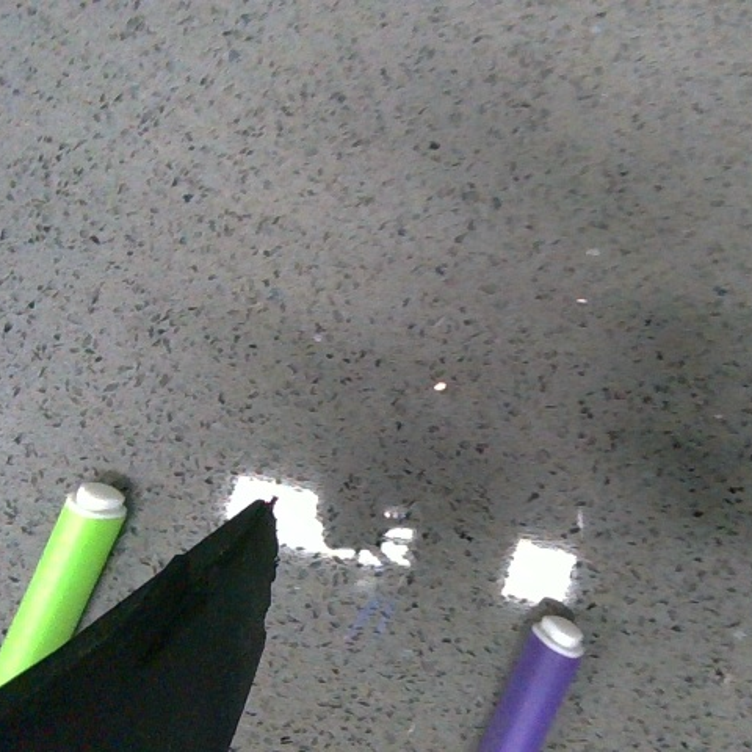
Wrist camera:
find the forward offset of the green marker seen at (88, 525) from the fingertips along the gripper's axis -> 44 millimeters
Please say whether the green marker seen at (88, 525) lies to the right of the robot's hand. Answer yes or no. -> no
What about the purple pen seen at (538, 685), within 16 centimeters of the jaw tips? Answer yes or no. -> yes
